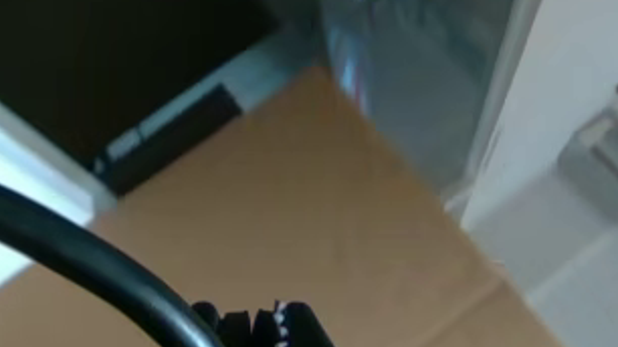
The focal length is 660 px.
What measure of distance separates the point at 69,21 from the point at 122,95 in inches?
7.10

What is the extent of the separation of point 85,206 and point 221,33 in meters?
0.341

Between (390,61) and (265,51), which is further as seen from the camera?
(390,61)

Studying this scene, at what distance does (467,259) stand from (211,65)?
470 mm

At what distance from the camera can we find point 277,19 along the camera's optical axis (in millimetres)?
1024

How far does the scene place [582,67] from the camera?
2.159 meters

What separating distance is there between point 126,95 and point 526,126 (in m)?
1.692

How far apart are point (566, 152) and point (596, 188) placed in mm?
226

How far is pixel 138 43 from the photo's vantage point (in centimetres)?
103.7

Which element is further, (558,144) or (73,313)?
(558,144)

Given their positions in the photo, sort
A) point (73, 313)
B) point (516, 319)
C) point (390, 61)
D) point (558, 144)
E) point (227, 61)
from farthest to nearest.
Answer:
point (390, 61)
point (558, 144)
point (227, 61)
point (73, 313)
point (516, 319)

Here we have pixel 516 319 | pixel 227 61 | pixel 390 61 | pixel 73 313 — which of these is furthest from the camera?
pixel 390 61

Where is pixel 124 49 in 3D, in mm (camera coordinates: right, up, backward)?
(-302, 202, -1035)

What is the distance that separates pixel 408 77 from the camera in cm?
354.2

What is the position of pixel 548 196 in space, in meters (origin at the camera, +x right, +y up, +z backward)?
(1.226, -0.110, -3.537)

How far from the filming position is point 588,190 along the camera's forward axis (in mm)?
3495

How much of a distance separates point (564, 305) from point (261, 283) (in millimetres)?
2836

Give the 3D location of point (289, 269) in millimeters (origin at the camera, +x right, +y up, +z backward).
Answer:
(-28, -128, -910)

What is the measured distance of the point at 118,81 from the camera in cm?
102.0

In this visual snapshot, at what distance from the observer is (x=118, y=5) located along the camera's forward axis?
1.062 metres

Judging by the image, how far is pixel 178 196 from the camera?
0.961m

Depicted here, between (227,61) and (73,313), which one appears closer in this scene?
(73,313)

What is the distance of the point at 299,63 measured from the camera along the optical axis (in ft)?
3.367
